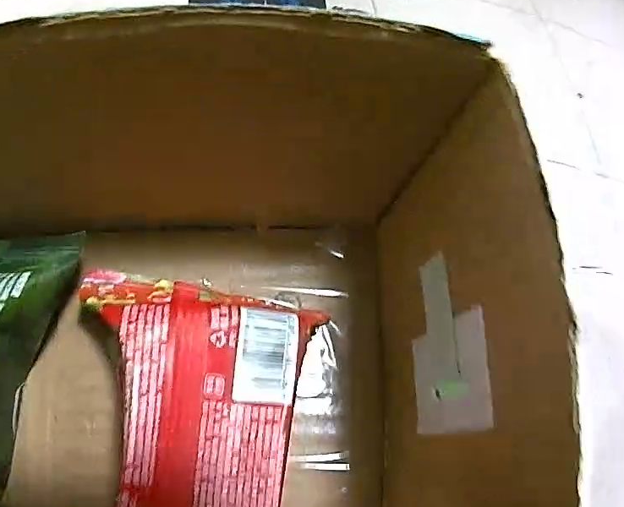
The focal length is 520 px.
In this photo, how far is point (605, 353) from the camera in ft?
0.68

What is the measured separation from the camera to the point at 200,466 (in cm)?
12.4

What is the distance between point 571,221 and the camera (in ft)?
3.64

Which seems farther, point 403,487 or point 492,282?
point 403,487

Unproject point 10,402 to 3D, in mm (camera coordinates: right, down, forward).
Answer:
(-93, 44, 136)

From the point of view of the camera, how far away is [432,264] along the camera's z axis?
0.14m

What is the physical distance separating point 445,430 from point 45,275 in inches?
4.78

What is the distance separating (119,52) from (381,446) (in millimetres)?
139

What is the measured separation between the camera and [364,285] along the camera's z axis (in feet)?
0.59

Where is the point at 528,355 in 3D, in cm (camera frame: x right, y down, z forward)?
(4.6, 1.8, 10.0)

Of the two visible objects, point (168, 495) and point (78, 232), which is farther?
point (78, 232)

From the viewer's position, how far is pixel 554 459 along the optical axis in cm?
8.7

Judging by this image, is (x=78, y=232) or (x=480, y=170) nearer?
(x=480, y=170)

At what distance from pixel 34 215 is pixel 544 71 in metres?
1.47

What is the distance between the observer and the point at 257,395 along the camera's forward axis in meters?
0.13

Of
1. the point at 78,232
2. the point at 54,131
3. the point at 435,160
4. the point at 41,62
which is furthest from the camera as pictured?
the point at 78,232

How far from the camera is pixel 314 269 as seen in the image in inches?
7.03

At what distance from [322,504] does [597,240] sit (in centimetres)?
118.4

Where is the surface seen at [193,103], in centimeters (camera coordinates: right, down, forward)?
(-2.6, -3.7, 11.8)

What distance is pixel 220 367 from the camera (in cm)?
13.4

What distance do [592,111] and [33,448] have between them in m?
1.53

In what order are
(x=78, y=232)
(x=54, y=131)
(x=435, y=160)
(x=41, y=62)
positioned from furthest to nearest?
(x=78, y=232)
(x=435, y=160)
(x=54, y=131)
(x=41, y=62)
